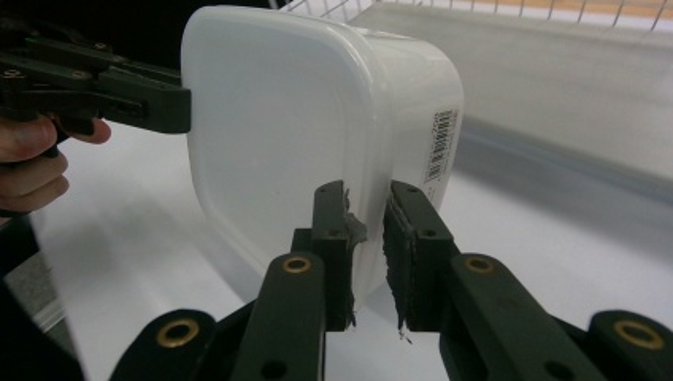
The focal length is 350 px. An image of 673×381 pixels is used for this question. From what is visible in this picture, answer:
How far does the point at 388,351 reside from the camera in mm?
181

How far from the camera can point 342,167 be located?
105mm

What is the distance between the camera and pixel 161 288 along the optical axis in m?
0.243

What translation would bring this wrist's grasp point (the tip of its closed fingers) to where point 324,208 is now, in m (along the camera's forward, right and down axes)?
(-0.026, -0.012, -0.002)

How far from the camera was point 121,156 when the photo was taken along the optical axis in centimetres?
36.1

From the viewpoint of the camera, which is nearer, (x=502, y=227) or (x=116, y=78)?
(x=116, y=78)

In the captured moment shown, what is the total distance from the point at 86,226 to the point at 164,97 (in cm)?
21.0

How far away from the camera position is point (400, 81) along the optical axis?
0.099 m

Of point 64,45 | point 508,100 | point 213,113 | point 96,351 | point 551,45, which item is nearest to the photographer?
point 213,113

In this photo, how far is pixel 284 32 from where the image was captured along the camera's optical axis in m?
0.107

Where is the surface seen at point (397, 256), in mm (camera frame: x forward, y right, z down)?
(85, 15, 16)

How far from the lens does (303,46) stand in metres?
0.101

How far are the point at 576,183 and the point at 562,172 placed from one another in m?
0.011

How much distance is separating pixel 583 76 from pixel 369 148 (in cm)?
24.6

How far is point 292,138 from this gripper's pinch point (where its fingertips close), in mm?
38

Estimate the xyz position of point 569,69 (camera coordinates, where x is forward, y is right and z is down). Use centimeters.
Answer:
(26.3, 17.9, -9.3)

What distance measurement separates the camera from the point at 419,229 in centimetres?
7.7

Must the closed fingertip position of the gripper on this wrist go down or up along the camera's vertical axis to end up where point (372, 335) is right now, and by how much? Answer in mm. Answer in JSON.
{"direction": "down", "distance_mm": 73}

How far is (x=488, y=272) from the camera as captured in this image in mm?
67

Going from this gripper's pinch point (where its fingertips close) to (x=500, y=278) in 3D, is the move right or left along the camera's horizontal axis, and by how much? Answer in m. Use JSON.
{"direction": "right", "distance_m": 0.022}

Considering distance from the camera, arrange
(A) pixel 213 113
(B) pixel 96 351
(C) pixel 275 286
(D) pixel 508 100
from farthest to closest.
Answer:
(D) pixel 508 100 → (B) pixel 96 351 → (A) pixel 213 113 → (C) pixel 275 286

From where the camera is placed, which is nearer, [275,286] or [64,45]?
[275,286]

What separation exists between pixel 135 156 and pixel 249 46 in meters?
0.291

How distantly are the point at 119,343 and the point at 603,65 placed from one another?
1.288ft

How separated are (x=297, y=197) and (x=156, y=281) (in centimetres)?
17.1

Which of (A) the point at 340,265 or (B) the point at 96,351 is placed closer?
(A) the point at 340,265

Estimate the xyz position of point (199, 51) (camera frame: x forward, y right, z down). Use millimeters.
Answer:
(155, -62, -63)
